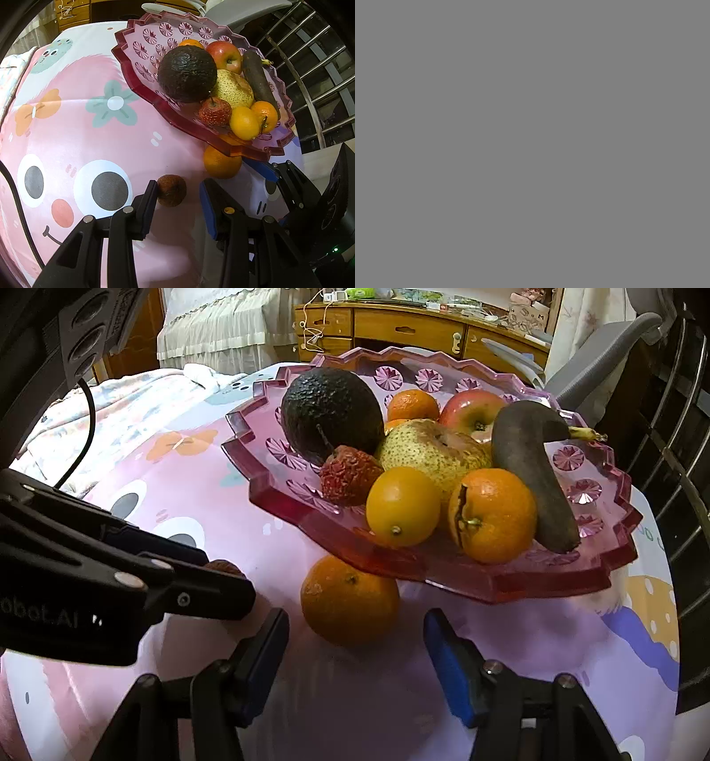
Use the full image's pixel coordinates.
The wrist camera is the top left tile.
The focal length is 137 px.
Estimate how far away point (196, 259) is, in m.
0.13
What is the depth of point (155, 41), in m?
0.15
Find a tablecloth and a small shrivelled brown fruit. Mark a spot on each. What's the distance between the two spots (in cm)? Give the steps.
Tablecloth: at (89, 137), depth ≈ 13.1 cm
Small shrivelled brown fruit: at (172, 190), depth ≈ 12.2 cm
Difference in the image plane ≈ 10.8 cm
Depth difference = 13.1 − 12.2 = 0.9 cm
Total distance = √(difference in the image plane² + depth difference²) = √(10.8² + 0.9²) = 10.8 cm
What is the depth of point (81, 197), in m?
0.11
